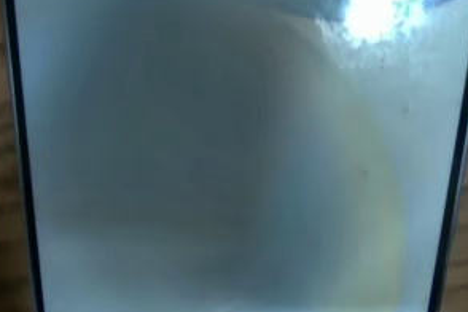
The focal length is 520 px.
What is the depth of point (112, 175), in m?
0.087
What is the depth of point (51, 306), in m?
0.096
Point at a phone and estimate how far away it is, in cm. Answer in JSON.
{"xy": [244, 74], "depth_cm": 8.2}
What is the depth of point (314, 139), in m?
0.086
